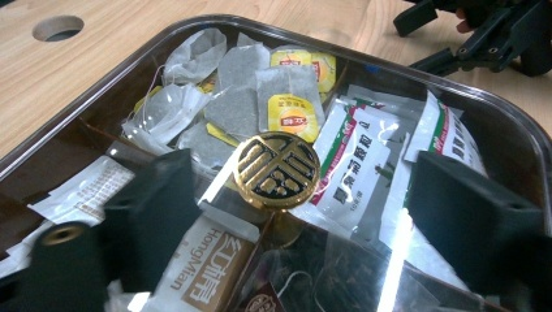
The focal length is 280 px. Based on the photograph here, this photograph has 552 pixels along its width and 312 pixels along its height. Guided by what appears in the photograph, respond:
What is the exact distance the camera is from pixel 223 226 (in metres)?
0.159

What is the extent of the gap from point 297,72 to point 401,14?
202 millimetres

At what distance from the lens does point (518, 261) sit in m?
0.065

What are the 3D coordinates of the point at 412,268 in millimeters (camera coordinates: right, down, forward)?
(60, 50, 124)

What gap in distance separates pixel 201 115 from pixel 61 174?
0.087m

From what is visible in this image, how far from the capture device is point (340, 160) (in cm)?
14.9

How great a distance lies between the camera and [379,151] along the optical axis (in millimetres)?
159

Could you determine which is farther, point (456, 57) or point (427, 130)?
point (456, 57)

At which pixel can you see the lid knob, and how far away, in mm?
(276, 170), 103 mm

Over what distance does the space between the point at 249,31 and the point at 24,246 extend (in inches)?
7.57

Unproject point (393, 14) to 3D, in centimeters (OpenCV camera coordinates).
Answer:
(14.4, -17.3, 34.2)

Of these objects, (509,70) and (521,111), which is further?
(509,70)

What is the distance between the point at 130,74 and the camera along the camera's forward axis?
18.0 centimetres

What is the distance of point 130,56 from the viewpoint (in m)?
0.182

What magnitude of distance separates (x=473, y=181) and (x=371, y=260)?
0.066 meters

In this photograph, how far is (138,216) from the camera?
67mm

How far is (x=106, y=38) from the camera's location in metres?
0.295

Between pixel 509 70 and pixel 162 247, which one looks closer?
pixel 162 247
